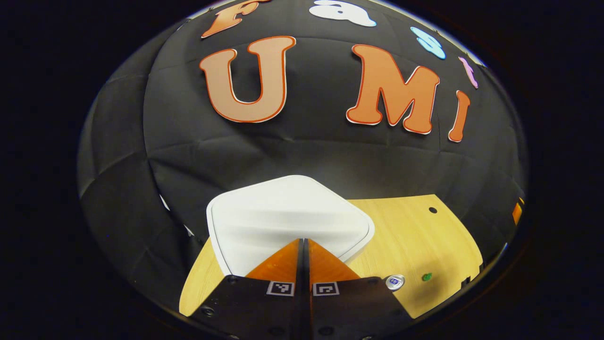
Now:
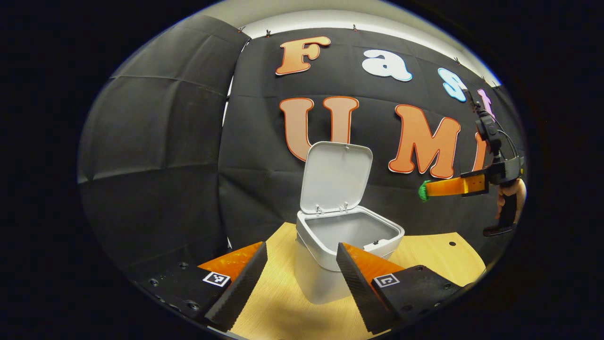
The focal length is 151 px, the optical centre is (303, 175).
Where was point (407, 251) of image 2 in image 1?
[380, 220]
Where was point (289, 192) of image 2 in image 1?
[228, 162]
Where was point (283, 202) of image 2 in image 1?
[225, 174]
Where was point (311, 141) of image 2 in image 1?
[238, 96]
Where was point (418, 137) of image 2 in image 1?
[386, 82]
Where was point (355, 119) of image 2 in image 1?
[292, 59]
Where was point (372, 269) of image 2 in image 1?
on the gripper
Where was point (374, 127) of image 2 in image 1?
[322, 68]
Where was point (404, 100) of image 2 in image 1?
[365, 42]
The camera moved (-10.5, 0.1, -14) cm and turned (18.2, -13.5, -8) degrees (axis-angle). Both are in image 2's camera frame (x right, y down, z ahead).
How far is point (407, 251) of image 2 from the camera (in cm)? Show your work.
Same point in image 1: (380, 220)
Lens distortion: too large to triangulate
Depth by eye ≈ 51.4 cm
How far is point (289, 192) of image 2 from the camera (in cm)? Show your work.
Same point in image 1: (228, 162)
Lens distortion: too large to triangulate
Depth by eye ≈ 73.2 cm
